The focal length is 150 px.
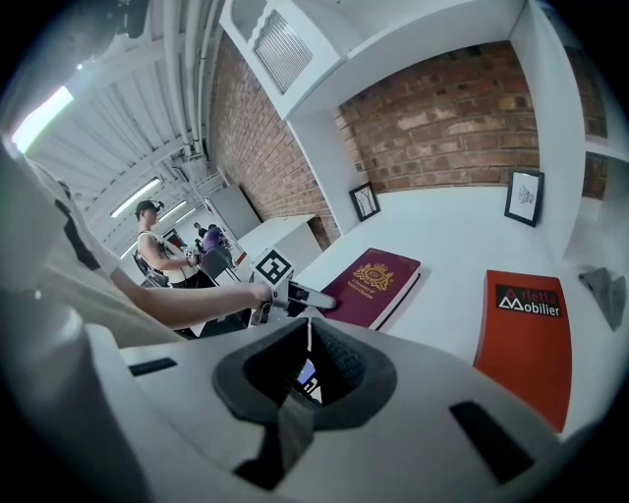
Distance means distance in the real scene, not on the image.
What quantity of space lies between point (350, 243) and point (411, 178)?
396mm

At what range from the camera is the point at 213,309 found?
25.4 cm

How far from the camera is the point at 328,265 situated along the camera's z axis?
514 mm

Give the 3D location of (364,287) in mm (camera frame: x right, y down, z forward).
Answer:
(117, 91, 313)

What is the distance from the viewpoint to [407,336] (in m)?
0.220

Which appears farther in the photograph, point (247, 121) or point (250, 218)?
point (250, 218)

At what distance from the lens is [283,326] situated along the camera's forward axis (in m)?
0.092

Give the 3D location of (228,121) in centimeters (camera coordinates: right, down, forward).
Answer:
(-93.8, -141.7, 125.3)

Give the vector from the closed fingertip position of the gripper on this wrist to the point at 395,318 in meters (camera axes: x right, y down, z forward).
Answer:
(0.177, 0.094, 0.153)

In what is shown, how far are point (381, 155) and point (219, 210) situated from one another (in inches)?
90.81

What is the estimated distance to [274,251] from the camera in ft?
0.942

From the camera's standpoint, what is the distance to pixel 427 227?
422 mm

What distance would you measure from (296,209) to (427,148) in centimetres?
118.8

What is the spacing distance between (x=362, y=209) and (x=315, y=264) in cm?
33.2

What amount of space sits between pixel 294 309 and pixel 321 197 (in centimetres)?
91.1

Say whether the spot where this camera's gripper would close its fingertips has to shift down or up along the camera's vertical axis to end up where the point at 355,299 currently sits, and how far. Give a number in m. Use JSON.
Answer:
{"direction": "down", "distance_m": 0.060}

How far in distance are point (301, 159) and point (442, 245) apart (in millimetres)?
972

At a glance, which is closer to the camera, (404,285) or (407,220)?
(404,285)

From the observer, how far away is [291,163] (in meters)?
1.054

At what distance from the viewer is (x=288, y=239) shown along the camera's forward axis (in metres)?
1.141

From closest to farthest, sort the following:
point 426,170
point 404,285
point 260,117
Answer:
point 404,285 < point 426,170 < point 260,117

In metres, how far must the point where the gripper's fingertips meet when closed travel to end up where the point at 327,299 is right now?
0.207

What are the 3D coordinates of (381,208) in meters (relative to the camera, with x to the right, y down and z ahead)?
(0.336, -0.180, 0.660)

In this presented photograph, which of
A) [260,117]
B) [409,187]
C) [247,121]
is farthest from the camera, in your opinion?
[247,121]

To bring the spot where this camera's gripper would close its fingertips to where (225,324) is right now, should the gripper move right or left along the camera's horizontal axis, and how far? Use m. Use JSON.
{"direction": "left", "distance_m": 0.510}

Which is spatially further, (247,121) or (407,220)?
(247,121)

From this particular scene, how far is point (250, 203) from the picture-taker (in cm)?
248.3
